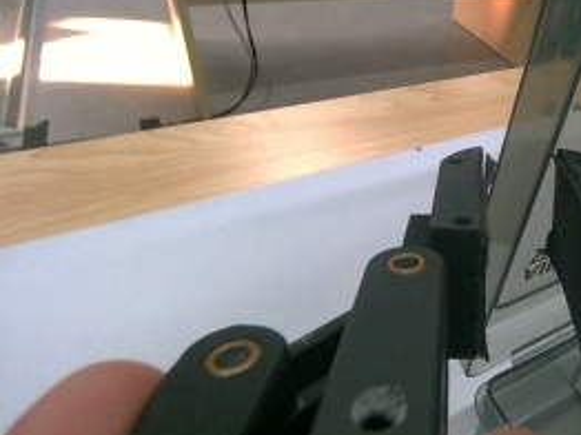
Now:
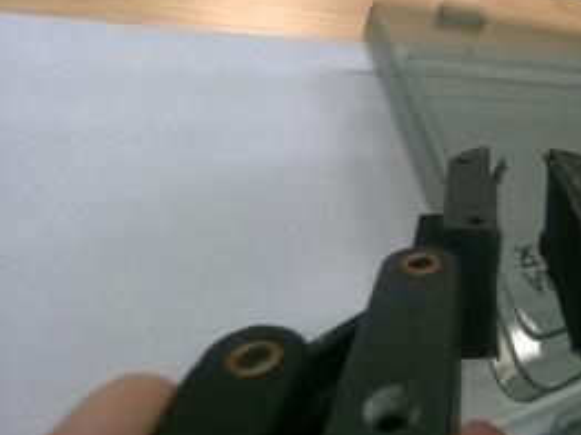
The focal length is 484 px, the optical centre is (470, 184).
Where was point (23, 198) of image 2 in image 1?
[120, 337]
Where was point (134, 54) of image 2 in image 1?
[174, 227]
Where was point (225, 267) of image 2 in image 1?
hidden
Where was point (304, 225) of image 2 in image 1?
[305, 308]
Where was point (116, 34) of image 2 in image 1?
[161, 218]
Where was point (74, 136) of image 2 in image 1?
[145, 291]
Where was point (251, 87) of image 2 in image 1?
[256, 225]
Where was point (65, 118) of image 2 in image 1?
[138, 281]
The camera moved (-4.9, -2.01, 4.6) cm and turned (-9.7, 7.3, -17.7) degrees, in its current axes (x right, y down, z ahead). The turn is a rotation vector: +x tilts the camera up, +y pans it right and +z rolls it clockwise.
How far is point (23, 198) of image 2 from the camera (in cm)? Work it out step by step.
Same point in image 1: (120, 337)
Lens distortion: small
With the camera's turn undone = (120, 337) rotated by (9.7, -7.3, 17.7) degrees = (4, 132)
Disparity in y = 132 - 198 = -66 px
Pixels from centre = 132 - 184 = -52 px
Depth = (focal length * move down - pixels from centre * move ahead) / disparity = (484 * (-2.01) - (-52) * 4.6) / (-66) = (-972.84 - (-239.2)) / (-66) = -733.64 / (-66) = 11.1 cm
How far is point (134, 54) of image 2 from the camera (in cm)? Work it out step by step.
Same point in image 1: (174, 227)
Lens distortion: small
With the camera's turn undone = (174, 227) rotated by (9.7, -7.3, 17.7) degrees = (91, 34)
Disparity in x = 91 - 134 = -43 px
Pixels from centre = 91 - 470 = -379 px
Depth = (focal length * move right - pixels from centre * move ahead) / disparity = (484 * (-4.9) - (-379) * 4.6) / (-43) = (-2371.6 - (-1743.4)) / (-43) = -628.2 / (-43) = 14.6 cm
